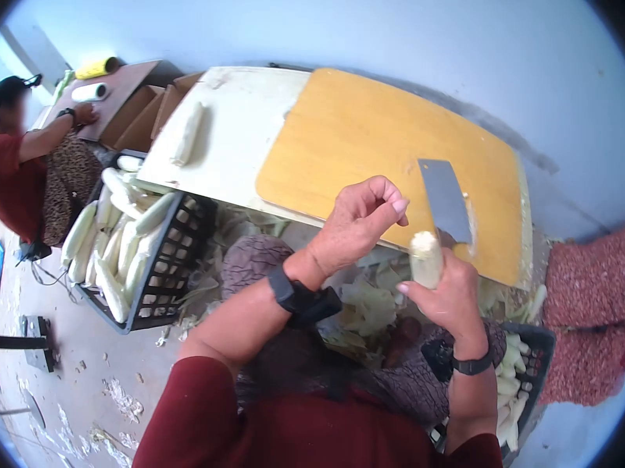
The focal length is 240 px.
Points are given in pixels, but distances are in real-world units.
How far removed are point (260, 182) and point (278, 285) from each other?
0.756 ft

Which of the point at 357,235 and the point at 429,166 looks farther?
the point at 429,166

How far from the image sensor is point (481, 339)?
0.223 m

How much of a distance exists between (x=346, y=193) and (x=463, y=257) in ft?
1.001

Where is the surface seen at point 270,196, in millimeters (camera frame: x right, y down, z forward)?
(-71, -64, 402)

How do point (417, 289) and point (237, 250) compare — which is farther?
point (237, 250)

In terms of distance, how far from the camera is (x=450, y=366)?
0.816 feet

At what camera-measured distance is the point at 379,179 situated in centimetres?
23.7

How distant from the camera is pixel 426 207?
1.356 ft

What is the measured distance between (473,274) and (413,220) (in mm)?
178

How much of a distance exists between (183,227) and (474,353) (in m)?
0.653

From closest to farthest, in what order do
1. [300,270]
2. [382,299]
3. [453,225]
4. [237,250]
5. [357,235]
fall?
1. [357,235]
2. [300,270]
3. [237,250]
4. [453,225]
5. [382,299]

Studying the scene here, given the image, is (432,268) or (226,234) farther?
(226,234)

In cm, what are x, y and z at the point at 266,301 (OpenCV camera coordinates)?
(-5.0, 7.3, 24.9)

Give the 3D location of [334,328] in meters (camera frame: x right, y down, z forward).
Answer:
(0.061, 0.254, 0.612)

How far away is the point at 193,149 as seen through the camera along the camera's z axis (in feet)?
1.454

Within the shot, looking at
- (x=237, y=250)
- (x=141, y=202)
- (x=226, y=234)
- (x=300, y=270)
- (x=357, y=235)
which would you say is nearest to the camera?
(x=357, y=235)

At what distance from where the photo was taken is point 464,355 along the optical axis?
229 mm

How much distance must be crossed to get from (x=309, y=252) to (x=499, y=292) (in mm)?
760

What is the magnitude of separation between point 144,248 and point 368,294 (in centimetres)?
59.4

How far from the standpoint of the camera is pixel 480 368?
219 millimetres

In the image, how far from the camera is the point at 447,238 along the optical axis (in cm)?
38.8

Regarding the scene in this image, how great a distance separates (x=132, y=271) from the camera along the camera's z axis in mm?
467
